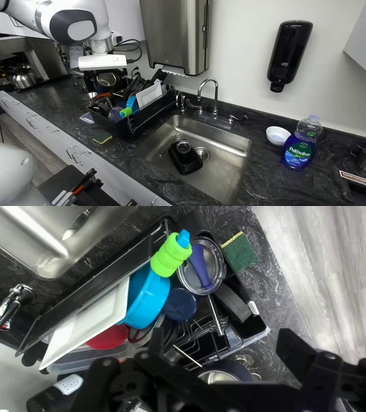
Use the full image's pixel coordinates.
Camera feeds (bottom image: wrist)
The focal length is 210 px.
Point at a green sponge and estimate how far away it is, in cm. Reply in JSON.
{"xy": [242, 253], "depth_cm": 49.0}
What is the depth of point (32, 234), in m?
0.56
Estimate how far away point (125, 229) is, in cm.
45.2
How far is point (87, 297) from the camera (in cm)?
37.8
